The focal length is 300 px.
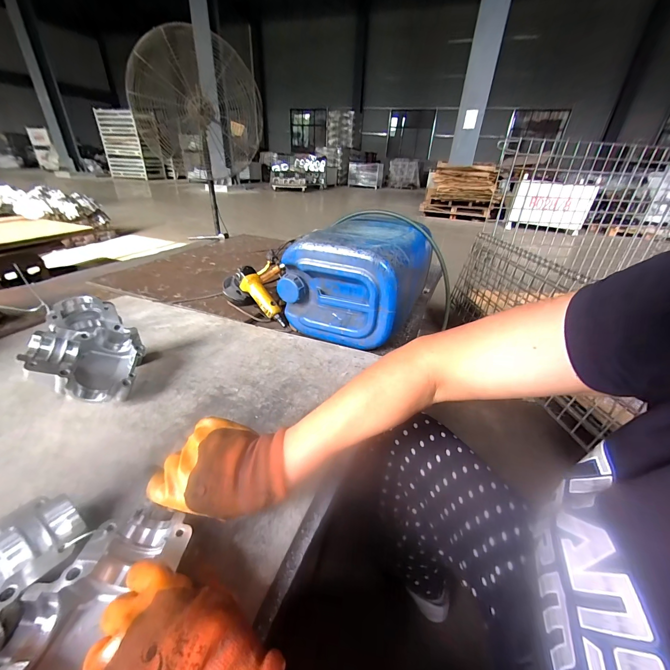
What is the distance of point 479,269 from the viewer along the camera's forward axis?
1414mm

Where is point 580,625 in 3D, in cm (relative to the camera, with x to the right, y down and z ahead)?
(14.0, 16.5, 17.2)

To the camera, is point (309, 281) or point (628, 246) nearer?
point (309, 281)

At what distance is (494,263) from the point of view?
1.279 m

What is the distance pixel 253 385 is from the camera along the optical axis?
22.13 inches

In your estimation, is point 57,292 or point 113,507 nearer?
point 113,507

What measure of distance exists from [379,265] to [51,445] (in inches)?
23.81

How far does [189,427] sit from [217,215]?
2224mm

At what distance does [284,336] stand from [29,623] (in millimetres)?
547

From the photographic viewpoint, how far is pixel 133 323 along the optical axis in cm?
75.0

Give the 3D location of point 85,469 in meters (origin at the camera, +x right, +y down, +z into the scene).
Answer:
(-0.336, 0.181, 0.406)

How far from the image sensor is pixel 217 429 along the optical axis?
1.063 feet

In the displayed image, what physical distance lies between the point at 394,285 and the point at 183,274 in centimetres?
81.0

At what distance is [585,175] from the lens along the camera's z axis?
136.3 cm

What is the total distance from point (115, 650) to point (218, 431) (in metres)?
0.163

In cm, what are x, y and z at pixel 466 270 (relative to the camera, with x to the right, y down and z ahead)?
(66.0, -32.2, 151.1)

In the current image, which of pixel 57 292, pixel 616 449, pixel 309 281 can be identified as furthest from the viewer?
pixel 57 292

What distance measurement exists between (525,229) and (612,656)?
1.665 meters

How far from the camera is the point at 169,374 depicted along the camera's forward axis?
0.585 metres

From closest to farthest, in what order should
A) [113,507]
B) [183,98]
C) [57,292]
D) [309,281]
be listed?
[113,507] → [309,281] → [57,292] → [183,98]

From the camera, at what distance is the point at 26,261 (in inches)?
65.43

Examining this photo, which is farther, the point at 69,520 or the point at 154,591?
the point at 69,520

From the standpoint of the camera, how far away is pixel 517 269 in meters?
1.139
